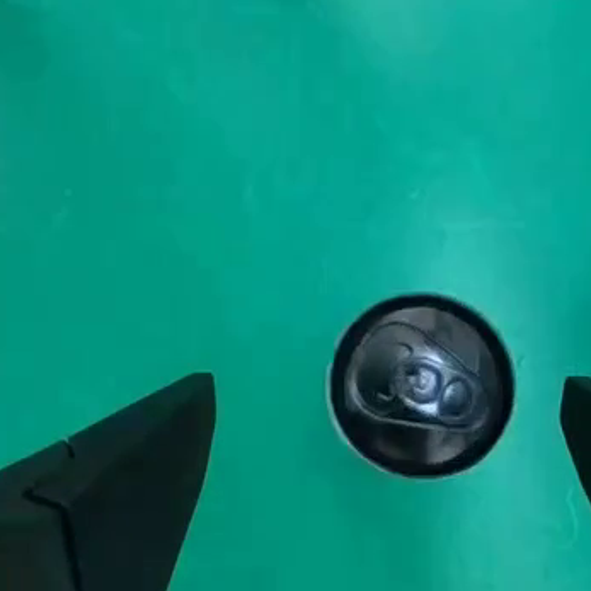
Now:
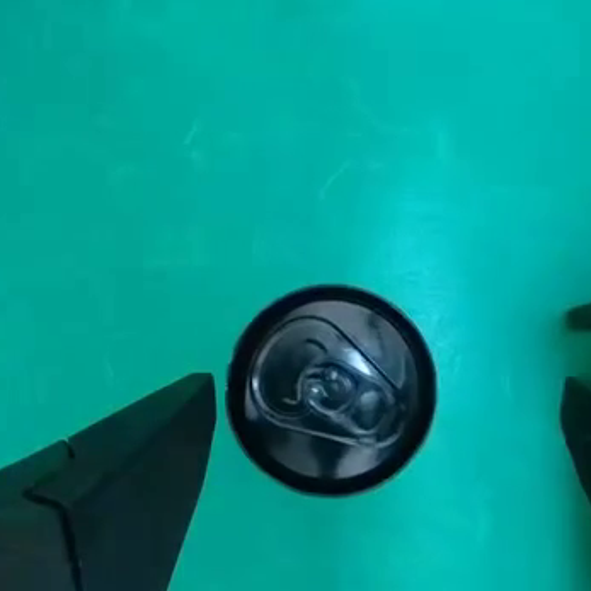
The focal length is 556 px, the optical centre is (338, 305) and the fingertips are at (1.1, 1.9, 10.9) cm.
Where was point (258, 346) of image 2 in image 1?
[354, 350]
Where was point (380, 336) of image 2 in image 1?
[458, 333]
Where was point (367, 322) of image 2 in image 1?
[445, 323]
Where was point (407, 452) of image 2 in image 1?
[494, 435]
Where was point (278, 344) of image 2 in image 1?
[371, 348]
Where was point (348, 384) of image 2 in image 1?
[435, 378]
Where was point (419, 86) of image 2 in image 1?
[446, 112]
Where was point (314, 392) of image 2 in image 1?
[405, 387]
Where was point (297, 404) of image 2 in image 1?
[391, 399]
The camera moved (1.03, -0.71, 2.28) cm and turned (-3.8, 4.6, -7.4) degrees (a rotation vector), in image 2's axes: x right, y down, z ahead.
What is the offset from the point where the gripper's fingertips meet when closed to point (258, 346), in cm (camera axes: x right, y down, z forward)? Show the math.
Match in image 1: (354, 350)
Lens distortion: small
Without the rotation = (354, 350) rotated by (3.8, -4.6, 7.4) degrees = (306, 312)
Shift in x = 306 − 258 = 48 px
Pixels from centre = 306 − 338 = -32 px
Depth = (focal length × move right − pixels from centre × move ahead) / shift = (556 × 1.03 − (-32) × 2.28) / 48 = (572.68 − (-72.96)) / 48 = 645.64 / 48 = 13.5 cm
Right of the camera = (x − centre x) × depth / focal length = (258 − 338) × 13.5 / 556 = -1.9 cm
Down from the camera = (y − centre y) × depth / focal length = (346 − 305) × 13.5 / 556 = 1.0 cm
Offset = (right, down, depth) − fingertips = (-1.9, 1.0, 13.5) − (1.1, 1.9, 10.9) = (-3.0, -0.9, 2.6) cm
Is that point where the fingertips would close? no
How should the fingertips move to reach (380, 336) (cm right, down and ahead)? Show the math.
Match in image 1: (458, 333)
Lens distortion: small
Without the rotation = (458, 333) rotated by (3.8, -4.6, 7.4) degrees = (410, 308)
Shift in x = 410 − 380 = 30 px
Pixels from centre = 410 − 338 = 72 px
Depth = (focal length × move right − pixels from centre × move ahead) / shift = (556 × 1.03 − 72 × 2.28) / 30 = (572.68 − 164.16) / 30 = 408.52 / 30 = 13.6 cm
Right of the camera = (x − centre x) × depth / focal length = (380 − 338) × 13.6 / 556 = 1.0 cm
Down from the camera = (y − centre y) × depth / focal length = (336 − 305) × 13.6 / 556 = 0.8 cm
Offset = (right, down, depth) − fingertips = (1.0, 0.8, 13.6) − (1.1, 1.9, 10.9) = (-0.1, -1.1, 2.7) cm
Is that point where the fingertips would close? no
